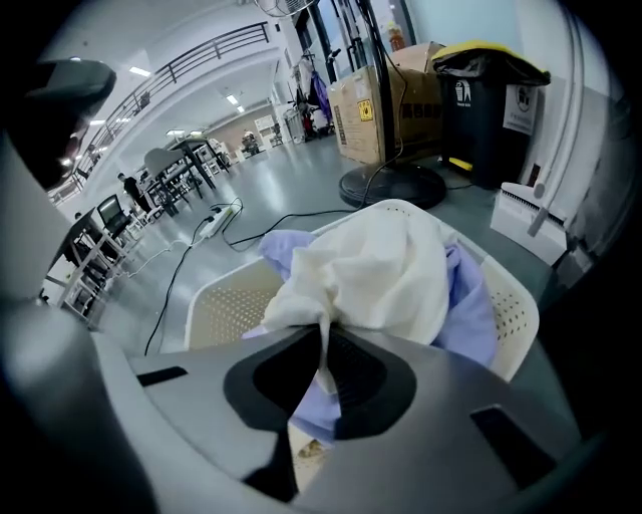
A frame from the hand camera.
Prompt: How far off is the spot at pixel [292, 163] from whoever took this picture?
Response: 1237 mm

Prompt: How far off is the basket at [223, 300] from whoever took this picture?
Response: 199 mm

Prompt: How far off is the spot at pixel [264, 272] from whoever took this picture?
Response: 209 mm

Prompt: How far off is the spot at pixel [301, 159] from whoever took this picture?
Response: 1279 mm

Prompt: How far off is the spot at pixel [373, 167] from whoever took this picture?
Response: 566 mm

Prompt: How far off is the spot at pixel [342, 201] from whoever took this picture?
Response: 540 mm

